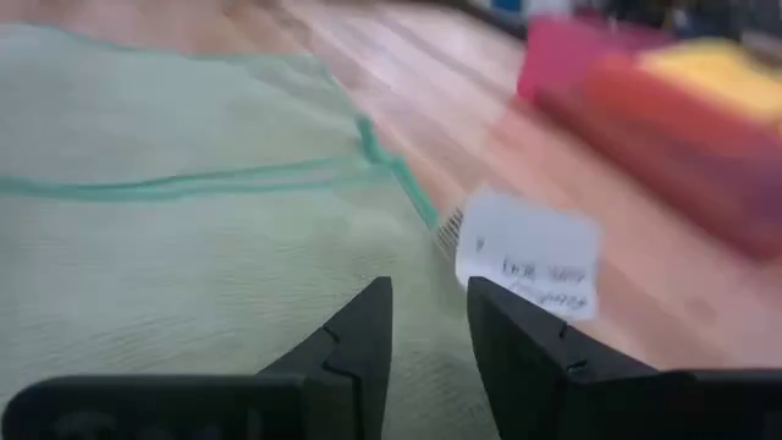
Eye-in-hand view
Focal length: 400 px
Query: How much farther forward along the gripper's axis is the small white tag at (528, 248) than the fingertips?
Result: approx. 2.4 centimeters
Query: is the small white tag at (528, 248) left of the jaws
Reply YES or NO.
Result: NO
